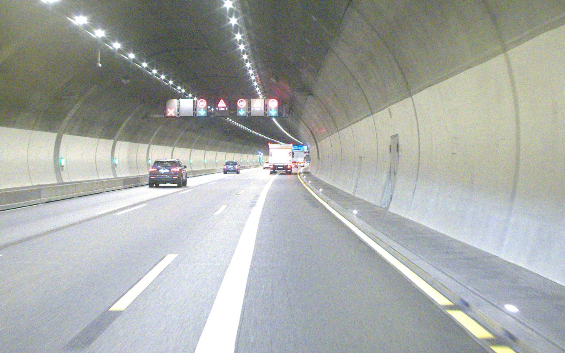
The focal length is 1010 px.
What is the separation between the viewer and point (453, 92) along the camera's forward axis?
20131mm

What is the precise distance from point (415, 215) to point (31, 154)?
33142mm

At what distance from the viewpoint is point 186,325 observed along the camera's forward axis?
30.7 ft

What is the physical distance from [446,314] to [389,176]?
22603 millimetres

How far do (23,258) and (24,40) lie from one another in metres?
26.9

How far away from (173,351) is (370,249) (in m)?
9.26

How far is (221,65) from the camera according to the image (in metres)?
73.4

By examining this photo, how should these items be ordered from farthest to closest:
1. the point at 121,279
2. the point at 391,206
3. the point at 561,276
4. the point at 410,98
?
the point at 391,206, the point at 410,98, the point at 121,279, the point at 561,276

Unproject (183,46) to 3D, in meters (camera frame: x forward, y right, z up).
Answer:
(59.79, -5.75, 7.48)

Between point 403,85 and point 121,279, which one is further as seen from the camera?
point 403,85

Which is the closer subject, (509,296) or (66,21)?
(509,296)

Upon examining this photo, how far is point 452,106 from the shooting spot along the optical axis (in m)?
20.5

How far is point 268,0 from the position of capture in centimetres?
3579

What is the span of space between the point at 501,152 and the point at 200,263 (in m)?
5.21

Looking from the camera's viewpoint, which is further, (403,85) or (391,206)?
(391,206)

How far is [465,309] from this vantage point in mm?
10403

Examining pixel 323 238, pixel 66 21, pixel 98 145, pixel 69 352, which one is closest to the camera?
pixel 69 352

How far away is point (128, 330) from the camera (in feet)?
30.0

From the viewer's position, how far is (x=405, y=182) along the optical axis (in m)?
28.5

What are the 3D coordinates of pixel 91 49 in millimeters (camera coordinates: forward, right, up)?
(50117, -9408, 6090)

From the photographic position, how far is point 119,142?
7943 cm

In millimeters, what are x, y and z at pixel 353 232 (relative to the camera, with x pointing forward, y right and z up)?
(21019, 1519, -1226)

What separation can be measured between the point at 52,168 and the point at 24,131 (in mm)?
6882
